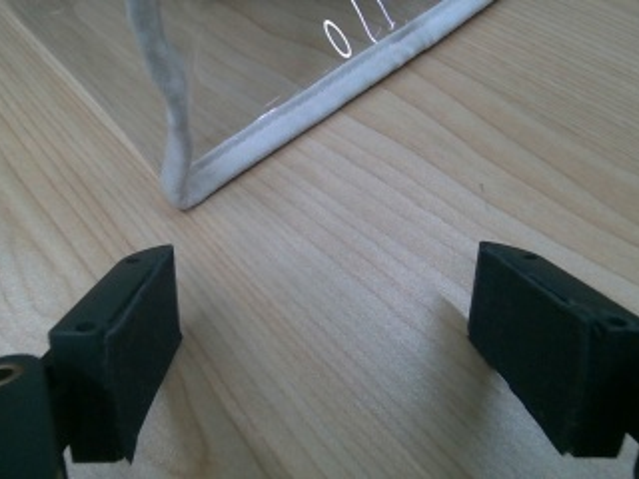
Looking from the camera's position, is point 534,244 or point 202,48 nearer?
point 534,244

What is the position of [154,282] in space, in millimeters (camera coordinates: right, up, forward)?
(-29, -8, 75)

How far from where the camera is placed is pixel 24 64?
0.482 ft

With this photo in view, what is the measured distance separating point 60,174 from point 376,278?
3.82 inches

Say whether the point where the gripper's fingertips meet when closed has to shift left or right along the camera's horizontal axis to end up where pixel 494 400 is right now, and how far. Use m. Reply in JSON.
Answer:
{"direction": "right", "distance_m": 0.039}

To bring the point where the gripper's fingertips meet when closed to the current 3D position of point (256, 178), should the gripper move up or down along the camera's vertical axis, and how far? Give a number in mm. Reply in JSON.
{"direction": "up", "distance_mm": 24}

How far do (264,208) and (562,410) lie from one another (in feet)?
0.273

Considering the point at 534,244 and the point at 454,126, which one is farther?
the point at 454,126

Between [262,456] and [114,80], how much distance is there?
12.9cm

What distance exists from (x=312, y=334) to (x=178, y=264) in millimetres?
40

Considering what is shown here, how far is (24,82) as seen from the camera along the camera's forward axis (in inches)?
5.61

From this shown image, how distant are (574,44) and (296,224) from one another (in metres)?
0.131

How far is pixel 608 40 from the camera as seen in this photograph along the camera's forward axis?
0.559 feet

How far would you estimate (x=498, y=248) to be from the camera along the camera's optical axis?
0.087 meters

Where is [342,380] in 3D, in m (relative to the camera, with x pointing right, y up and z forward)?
(0.005, -0.032, 0.100)

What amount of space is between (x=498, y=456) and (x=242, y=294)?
67mm

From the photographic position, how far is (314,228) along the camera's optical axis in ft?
0.395

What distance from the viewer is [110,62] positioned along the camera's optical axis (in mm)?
150

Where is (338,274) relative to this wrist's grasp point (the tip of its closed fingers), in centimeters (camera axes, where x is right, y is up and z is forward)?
(0.5, -0.3, 0.1)

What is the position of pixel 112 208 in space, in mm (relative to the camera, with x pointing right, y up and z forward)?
(-59, 9, 119)

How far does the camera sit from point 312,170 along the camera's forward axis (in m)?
0.131

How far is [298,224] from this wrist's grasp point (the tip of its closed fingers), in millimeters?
15

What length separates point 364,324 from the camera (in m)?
0.107

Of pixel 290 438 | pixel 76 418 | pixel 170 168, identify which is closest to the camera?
pixel 76 418

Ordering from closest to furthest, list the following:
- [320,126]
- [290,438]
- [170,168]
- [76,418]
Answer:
[76,418] → [290,438] → [170,168] → [320,126]

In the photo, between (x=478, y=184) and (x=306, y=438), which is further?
(x=478, y=184)

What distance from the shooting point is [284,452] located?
0.301ft
